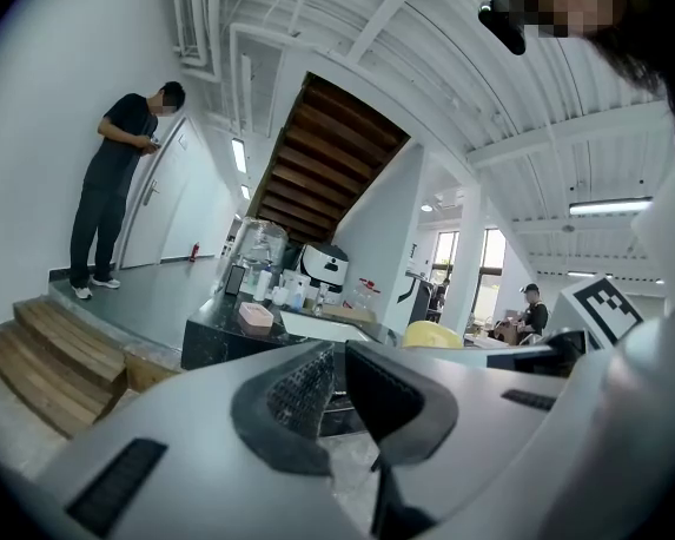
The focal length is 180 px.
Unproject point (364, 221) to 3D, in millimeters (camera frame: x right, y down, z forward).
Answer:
(343, -618, 2174)

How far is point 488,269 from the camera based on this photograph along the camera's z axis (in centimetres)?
531.8

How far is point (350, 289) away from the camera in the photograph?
1.99 meters

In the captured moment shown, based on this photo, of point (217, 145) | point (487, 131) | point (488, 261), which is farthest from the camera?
point (488, 261)

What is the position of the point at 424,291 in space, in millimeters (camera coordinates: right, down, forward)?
(1030, 269, 1981)

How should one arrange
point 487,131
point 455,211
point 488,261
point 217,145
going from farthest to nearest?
point 488,261 > point 455,211 > point 217,145 > point 487,131

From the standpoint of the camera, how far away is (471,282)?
65.24 inches

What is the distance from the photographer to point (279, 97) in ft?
4.38

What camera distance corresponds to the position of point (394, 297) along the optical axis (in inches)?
58.77

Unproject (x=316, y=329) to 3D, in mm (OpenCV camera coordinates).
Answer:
(-87, 247, 717)

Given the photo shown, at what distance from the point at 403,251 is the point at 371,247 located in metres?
0.46

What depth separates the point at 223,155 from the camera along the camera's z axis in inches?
106.02

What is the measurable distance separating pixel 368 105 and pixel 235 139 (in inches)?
80.55

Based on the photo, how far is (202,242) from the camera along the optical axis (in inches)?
144.30

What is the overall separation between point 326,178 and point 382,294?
158.3cm

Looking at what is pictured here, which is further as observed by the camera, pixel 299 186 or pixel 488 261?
pixel 488 261

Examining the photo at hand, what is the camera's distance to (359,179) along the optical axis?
2.17 meters

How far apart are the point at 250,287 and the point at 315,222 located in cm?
157.8

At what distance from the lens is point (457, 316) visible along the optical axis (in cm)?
165.1

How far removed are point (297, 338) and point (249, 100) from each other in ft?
7.72

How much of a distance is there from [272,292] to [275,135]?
7.850 feet

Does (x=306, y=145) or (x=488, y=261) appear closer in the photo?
(x=306, y=145)

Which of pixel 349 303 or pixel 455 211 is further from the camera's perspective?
pixel 455 211
